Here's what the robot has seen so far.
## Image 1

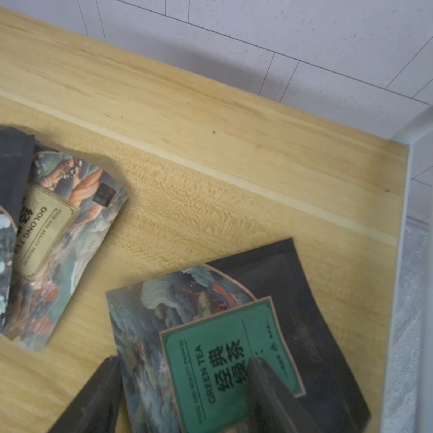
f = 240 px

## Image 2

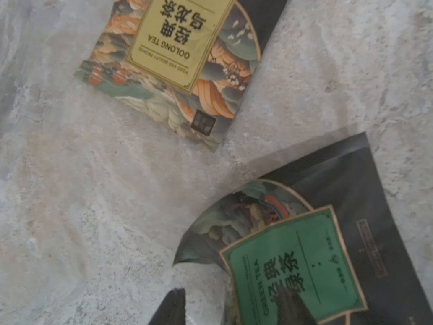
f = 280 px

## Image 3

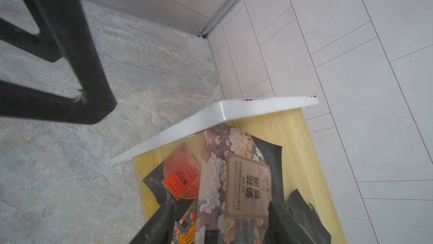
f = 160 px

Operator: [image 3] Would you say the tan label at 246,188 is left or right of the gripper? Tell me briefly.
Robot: With the gripper as reference, the tan label at 246,188 sits to the right.
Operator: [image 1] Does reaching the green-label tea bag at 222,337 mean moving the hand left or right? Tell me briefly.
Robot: Relative to the gripper, the green-label tea bag at 222,337 is on the right.
